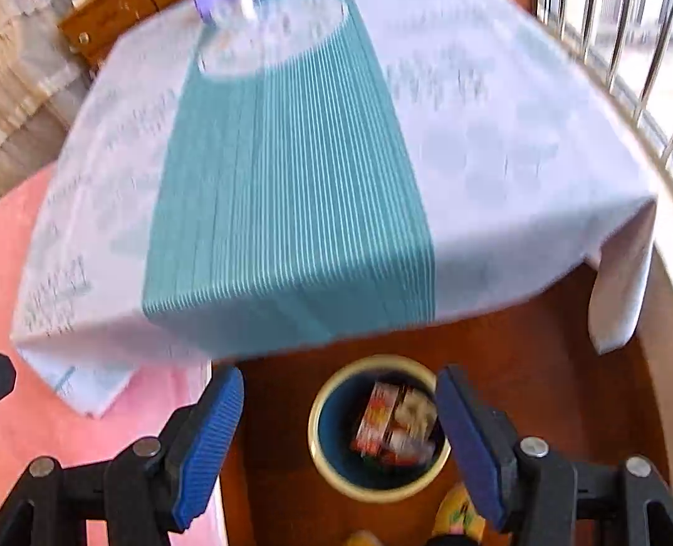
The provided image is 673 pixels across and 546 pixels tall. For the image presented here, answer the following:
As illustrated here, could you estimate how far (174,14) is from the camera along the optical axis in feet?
1.845

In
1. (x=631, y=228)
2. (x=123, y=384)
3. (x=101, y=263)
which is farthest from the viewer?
(x=123, y=384)

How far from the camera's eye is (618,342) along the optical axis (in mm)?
346

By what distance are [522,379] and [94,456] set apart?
0.834 metres

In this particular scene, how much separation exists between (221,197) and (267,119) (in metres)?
0.089

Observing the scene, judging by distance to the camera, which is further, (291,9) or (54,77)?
(54,77)

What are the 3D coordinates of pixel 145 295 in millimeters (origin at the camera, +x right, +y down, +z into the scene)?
(-156, 19, 286)

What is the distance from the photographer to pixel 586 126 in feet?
0.796

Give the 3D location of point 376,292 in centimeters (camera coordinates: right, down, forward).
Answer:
(3.0, 1.5, 28.3)

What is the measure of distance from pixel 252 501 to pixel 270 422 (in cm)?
21.0

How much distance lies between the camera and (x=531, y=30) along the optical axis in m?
0.304

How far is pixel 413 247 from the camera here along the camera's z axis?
24.4 centimetres

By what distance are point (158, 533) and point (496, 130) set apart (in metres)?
0.305

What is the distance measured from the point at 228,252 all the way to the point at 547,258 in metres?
0.245

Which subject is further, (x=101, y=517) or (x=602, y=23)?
(x=602, y=23)

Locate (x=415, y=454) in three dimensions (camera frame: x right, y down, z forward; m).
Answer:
(0.147, 0.341, 0.654)

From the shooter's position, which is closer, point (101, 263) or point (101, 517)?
point (101, 517)

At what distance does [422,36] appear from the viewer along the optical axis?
33.3cm

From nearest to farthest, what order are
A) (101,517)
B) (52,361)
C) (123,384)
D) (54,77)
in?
(101,517), (52,361), (123,384), (54,77)

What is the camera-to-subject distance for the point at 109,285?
0.302 metres

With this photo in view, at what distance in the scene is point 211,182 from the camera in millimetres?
317

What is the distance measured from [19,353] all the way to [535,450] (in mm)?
499

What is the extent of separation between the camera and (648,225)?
23.2 cm
